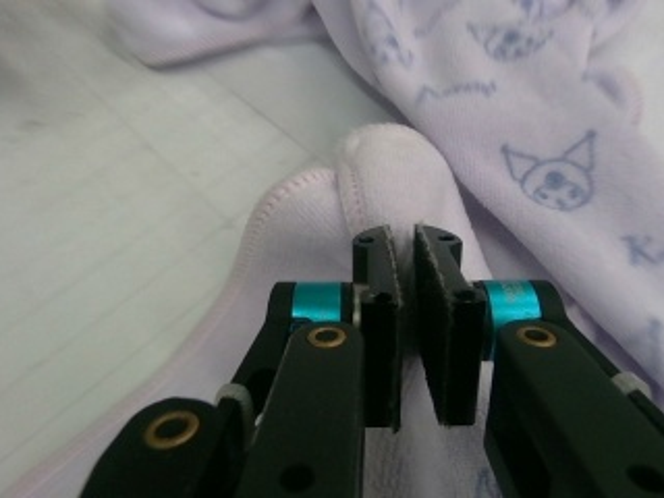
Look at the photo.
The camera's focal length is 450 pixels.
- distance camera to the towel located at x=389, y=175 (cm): 12
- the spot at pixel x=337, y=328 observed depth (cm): 7
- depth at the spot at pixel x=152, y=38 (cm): 22
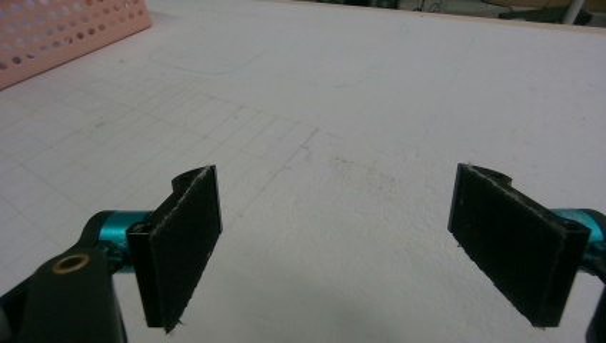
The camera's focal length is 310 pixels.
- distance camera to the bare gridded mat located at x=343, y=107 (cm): 26
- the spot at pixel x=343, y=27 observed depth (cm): 39
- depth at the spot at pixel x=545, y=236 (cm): 7
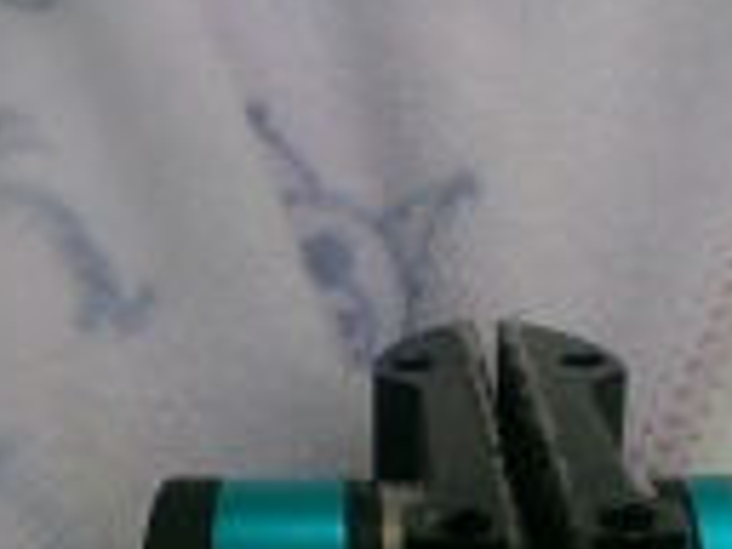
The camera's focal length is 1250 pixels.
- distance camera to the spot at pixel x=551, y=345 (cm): 10
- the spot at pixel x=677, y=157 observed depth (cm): 13
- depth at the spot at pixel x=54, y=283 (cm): 11
